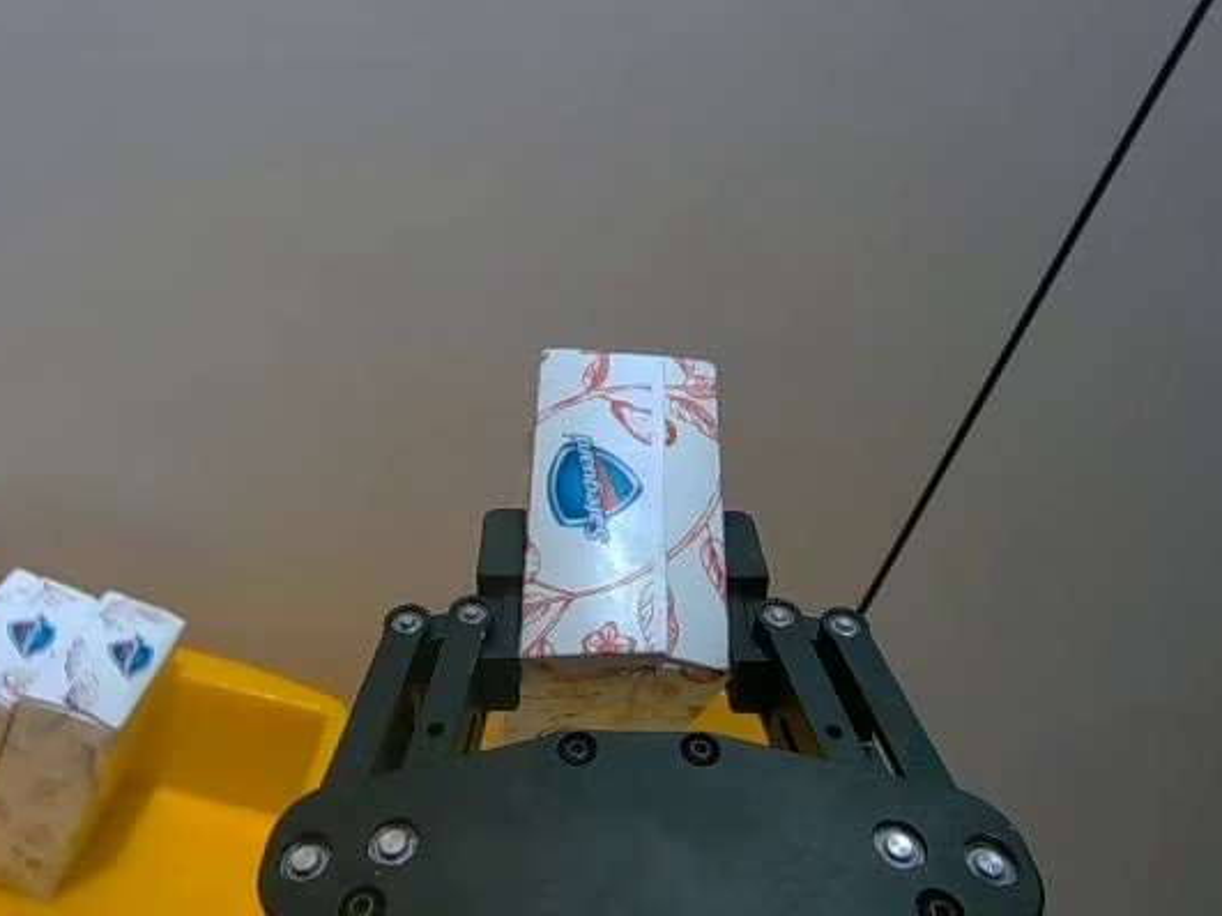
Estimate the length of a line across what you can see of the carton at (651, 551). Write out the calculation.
Physical size ≈ 3.3 cm
Endpoints: (530, 542), (723, 557)
Apparent size = √((723 - 530)² + (557 - 542)²) = 194 px
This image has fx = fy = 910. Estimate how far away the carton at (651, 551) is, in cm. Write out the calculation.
Distance from the camera = focal length · physical size / apparent size = 910 · 3.3 / 194 = 15.5 cm
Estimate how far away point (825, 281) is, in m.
0.34
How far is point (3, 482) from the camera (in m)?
0.38
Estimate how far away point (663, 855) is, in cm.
10.9
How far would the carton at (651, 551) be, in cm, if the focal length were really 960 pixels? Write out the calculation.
Distance from the camera = focal length · physical size / apparent size = 960 · 3.3 / 194 = 16.3 cm
